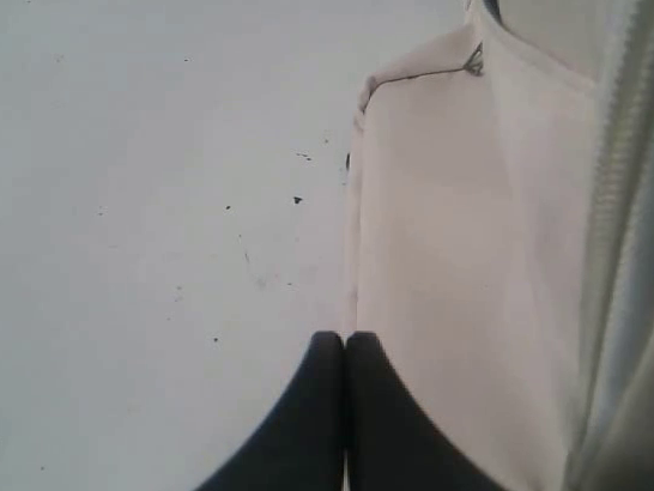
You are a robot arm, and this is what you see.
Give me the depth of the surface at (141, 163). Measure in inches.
11.9 in

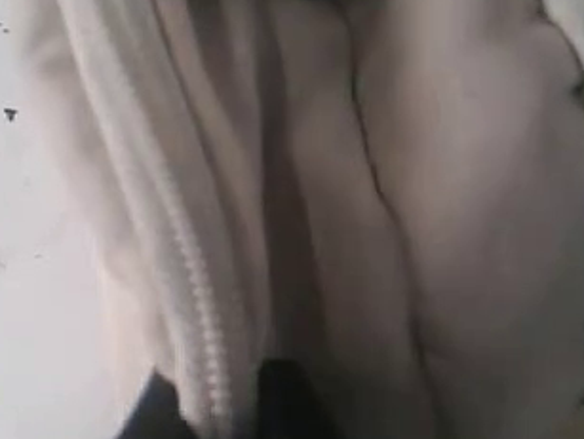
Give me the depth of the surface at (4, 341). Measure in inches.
11.8 in

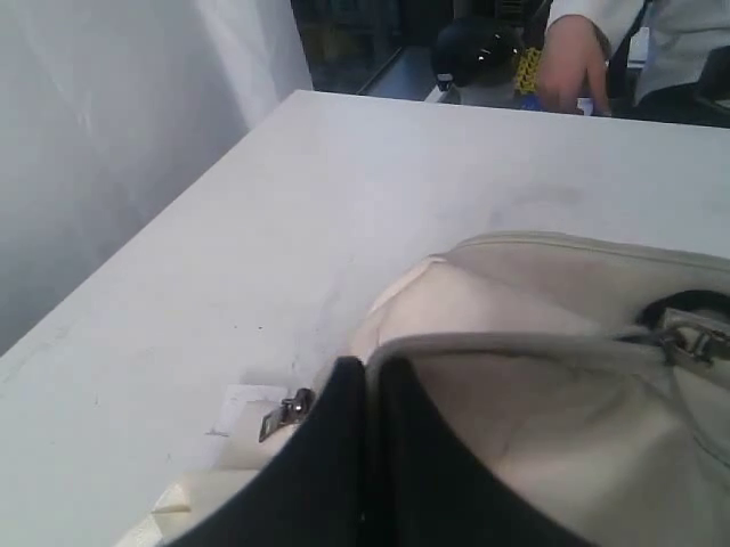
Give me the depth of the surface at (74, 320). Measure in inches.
20.9 in

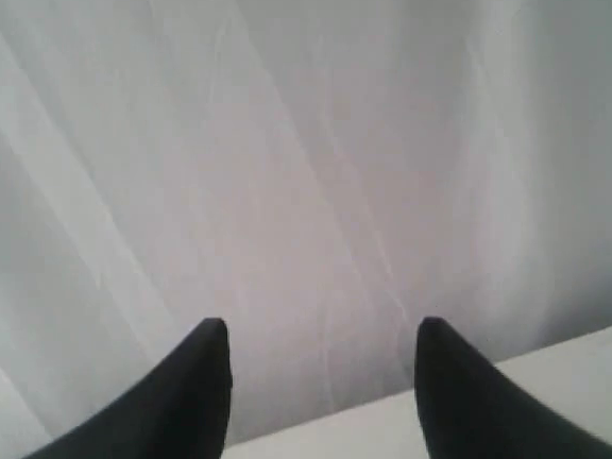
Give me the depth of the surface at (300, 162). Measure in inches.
26.9 in

